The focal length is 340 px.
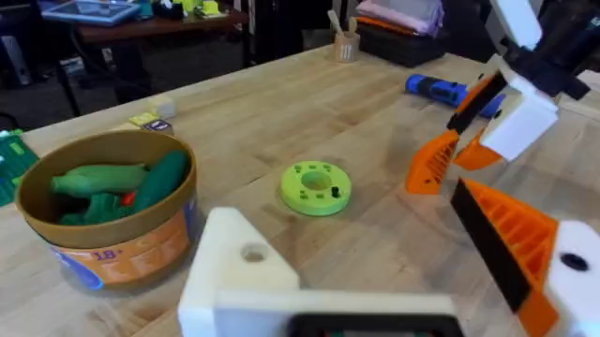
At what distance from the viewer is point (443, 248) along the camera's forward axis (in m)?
0.372

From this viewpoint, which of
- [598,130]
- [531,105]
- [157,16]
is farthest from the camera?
[157,16]

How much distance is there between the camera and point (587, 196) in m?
0.460

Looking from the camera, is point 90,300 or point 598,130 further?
point 598,130

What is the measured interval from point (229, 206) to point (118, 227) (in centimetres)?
16.5

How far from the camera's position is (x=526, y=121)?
0.295 metres

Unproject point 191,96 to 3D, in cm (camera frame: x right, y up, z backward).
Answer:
(-19.6, 14.0, -63.4)

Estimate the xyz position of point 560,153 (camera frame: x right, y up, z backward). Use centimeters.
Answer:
(42.0, 3.0, -54.5)

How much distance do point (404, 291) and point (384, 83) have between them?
20.19 inches

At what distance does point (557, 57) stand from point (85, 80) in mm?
2756

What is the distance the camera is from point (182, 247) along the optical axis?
1.029 feet

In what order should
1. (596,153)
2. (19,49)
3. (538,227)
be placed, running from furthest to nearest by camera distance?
(19,49), (596,153), (538,227)

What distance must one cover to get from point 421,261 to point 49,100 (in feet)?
8.903

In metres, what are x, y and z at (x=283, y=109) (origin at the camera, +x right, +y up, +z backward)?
(-0.025, 0.111, -0.611)

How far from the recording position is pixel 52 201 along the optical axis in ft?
0.988

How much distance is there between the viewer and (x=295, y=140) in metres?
0.530

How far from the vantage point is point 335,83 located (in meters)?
0.716

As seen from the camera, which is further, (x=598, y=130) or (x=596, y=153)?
(x=598, y=130)

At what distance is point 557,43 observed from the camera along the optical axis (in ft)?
0.988

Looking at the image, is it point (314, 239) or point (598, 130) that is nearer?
point (314, 239)

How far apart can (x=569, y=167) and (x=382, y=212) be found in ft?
1.082

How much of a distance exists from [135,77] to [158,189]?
1377 millimetres

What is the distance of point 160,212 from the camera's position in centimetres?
26.5
